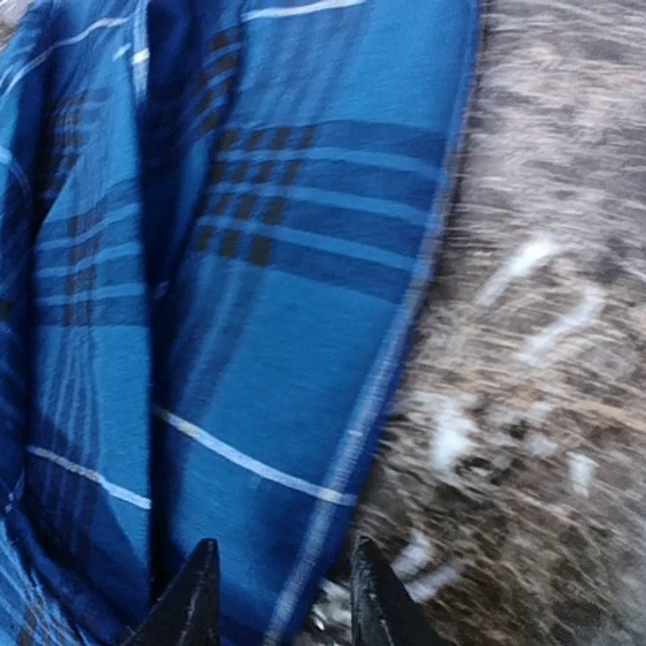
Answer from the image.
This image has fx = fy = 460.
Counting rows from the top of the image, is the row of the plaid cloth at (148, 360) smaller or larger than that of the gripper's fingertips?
smaller
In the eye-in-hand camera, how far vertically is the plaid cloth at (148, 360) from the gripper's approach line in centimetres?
3.2 centimetres up
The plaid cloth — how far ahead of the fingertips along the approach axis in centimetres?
roughly 3.3 centimetres
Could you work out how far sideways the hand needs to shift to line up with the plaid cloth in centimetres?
3.4 centimetres left
